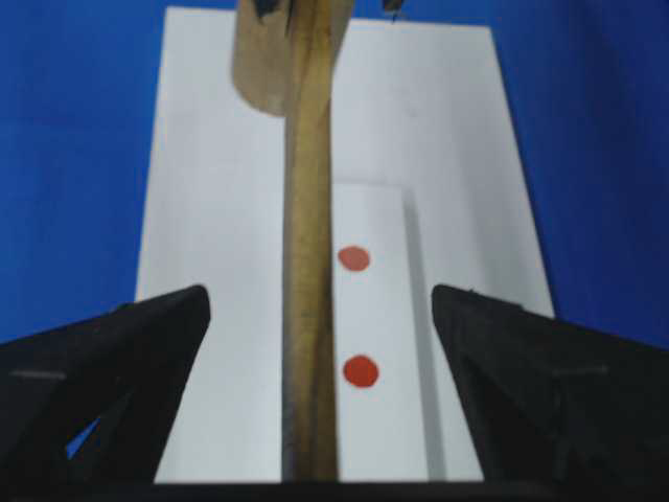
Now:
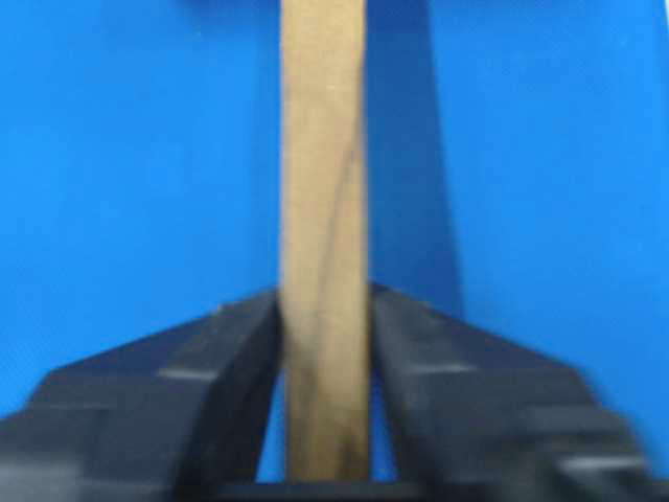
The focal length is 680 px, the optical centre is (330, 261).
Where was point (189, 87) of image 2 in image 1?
out of view
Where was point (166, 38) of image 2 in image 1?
out of view
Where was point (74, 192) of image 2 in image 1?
out of view
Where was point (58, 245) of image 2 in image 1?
out of view
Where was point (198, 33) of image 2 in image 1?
out of view
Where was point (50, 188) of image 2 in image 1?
out of view
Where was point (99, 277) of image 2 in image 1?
out of view
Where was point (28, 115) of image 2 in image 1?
out of view
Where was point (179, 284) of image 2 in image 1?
out of view
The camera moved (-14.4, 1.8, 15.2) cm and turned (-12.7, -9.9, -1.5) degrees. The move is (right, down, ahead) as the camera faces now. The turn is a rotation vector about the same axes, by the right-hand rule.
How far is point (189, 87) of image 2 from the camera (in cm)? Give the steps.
Match in image 1: out of view, so can't triangulate
Estimated depth ≈ 19.7 cm
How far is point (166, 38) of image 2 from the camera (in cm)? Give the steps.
Match in image 1: out of view, so can't triangulate
Estimated depth ≈ 20.2 cm
